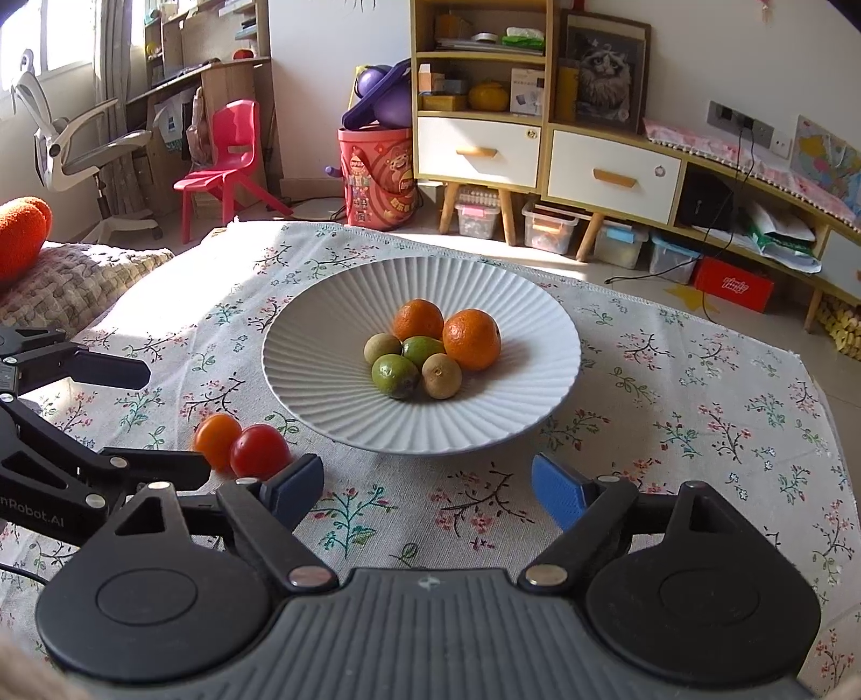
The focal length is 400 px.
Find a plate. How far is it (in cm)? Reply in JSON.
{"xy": [334, 302], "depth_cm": 31.3}
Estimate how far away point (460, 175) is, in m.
1.103
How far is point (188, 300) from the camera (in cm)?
37.1
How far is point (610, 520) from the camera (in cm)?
7.1
